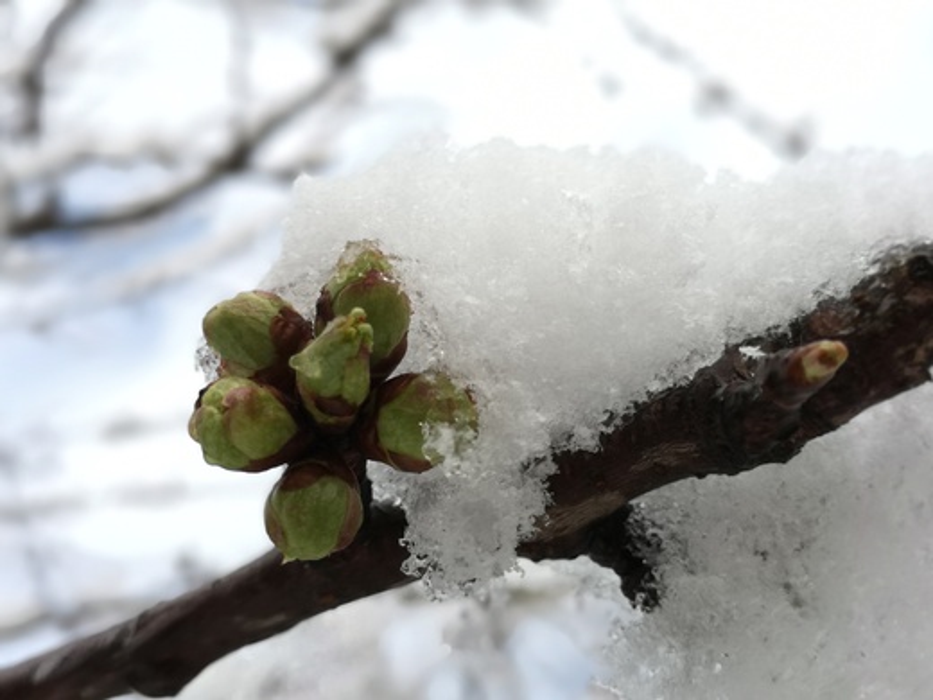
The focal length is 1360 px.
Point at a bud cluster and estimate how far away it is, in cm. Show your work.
Position in the image: (322, 399)
Endpoints: (286, 560), (365, 241)
Span in pixels = √((365 − 286)² + (560 − 241)²) = 329 px
Actual span ≈ 2.1 cm
Depth = focal length × actual span / span in pixels = 1360 × 2.1 / 329 = 8.7 cm
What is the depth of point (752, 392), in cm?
8.1
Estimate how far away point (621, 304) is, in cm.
9.2
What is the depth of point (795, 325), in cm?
8.6
